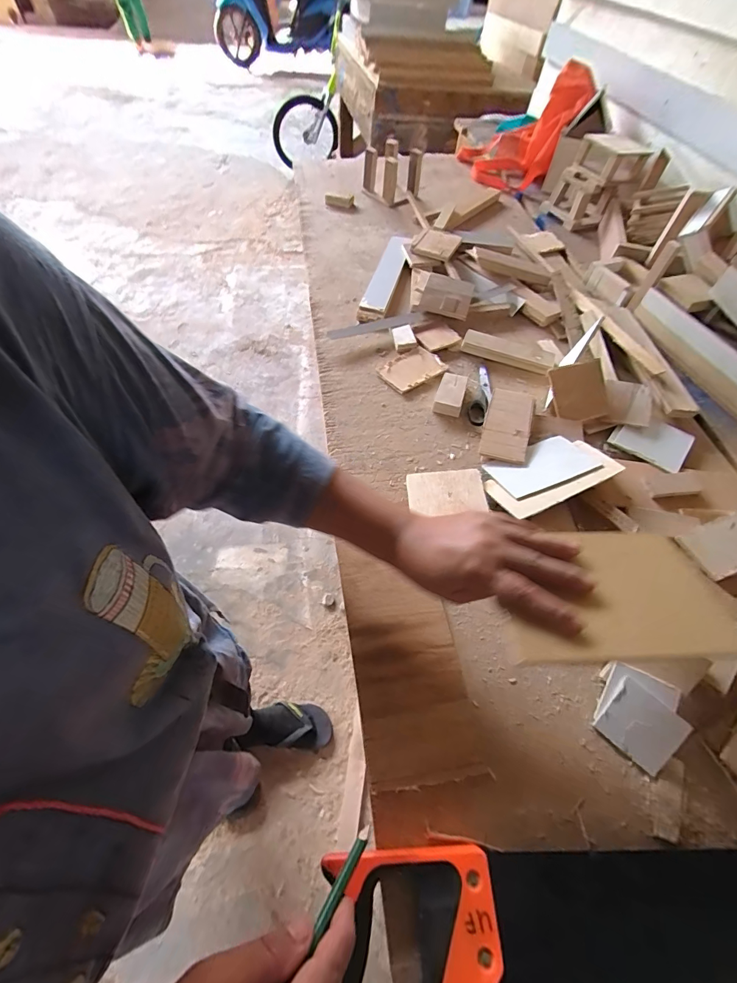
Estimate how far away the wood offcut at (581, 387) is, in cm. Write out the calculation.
Edges: (572, 364), (584, 423)
Actual size ≈ 8.4 cm
Apparent size = √((584 − 572)² + (423 − 364)²) = 60 px
Focal length ≈ 390 px
Distance = focal length × actual size ÷ apparent size = 390 × 8.4 ÷ 60 = 54.6 cm
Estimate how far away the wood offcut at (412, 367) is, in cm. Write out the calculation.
Edges: (385, 383), (437, 356)
Actual size ≈ 9.0 cm
Apparent size = √((437 − 385)² + (383 − 356)²) = 59 px
Distance = focal length × actual size ÷ apparent size = 390 × 9.0 ÷ 59 = 59.5 cm
